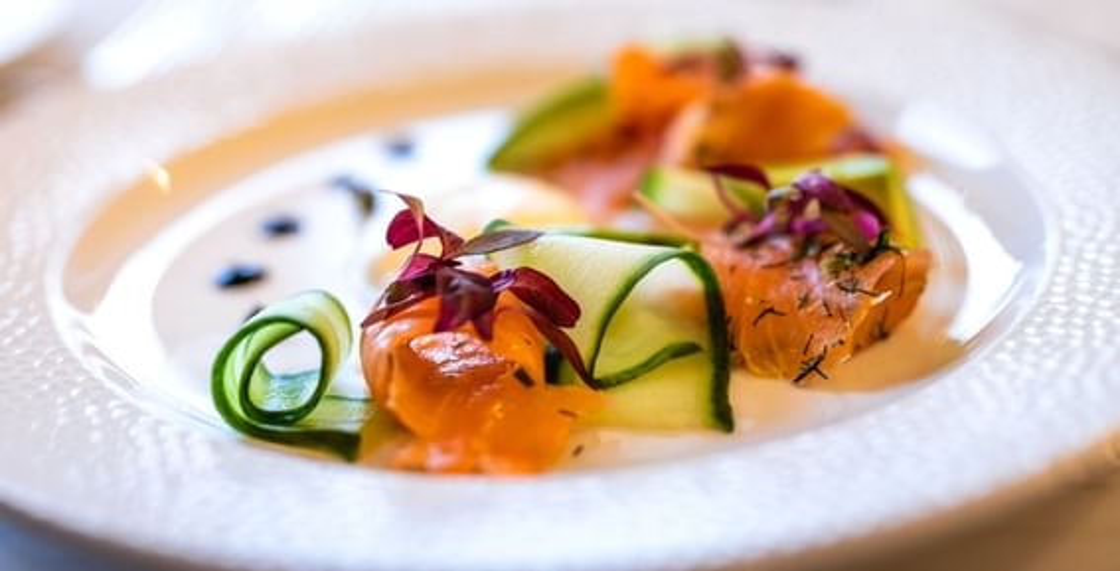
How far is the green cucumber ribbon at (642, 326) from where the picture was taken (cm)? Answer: Approximately 40.8 cm.
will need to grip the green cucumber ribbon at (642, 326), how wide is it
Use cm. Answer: Maybe 3.2 cm.
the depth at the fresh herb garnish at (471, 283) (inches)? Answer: Close to 15.0 in.
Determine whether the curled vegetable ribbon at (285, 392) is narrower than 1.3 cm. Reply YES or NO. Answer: NO.
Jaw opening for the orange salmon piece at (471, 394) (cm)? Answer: Something like 4.3 cm.
